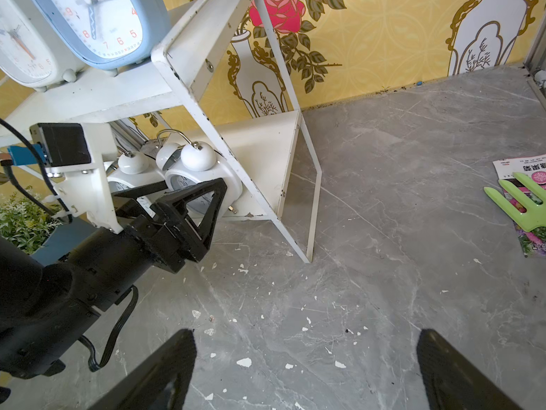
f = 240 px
how about the spot at pixel x=440, y=182, is it farther than 30 centimeters from the camera
Answer yes or no. yes
Looking at this photo, what's the depth of the spot at pixel x=459, y=200? Give it in centimetres. Leave out the unit. 38
Find which of the spot at pixel x=350, y=385 and the spot at pixel x=377, y=238 lies farther from the camera. spot at pixel x=377, y=238
How far back from the lens is the spot at pixel x=309, y=61? Give it in centimetres. Leave out the unit. 62
the depth at the spot at pixel x=478, y=135? Give it in centimetres. Leave out the unit. 43
Can you measure the spot at pixel x=422, y=232 to the spot at pixel x=478, y=135? Give it in centimetres. Leave out the unit. 24
How far is the spot at pixel x=422, y=232 from me, looking through this camera? Give it in centimetres. Leave out the unit. 38
I'd like to know the distance between the spot at pixel x=350, y=385 and the spot at pixel x=309, y=61. Give it in centimetres. Leave out the unit. 66
